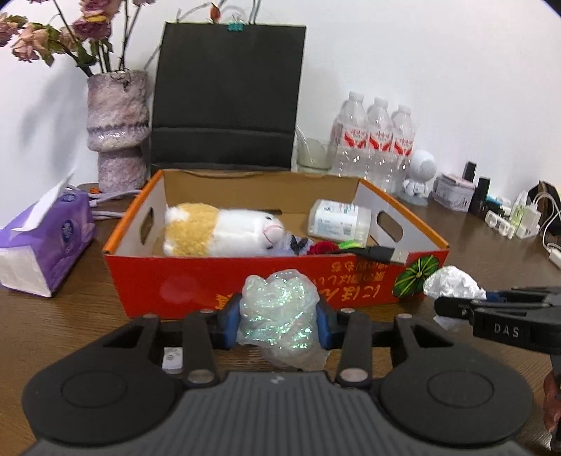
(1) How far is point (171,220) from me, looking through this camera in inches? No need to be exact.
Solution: 9
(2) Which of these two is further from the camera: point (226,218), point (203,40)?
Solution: point (203,40)
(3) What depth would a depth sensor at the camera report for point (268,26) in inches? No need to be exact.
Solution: 13
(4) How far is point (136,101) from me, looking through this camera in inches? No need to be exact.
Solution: 15
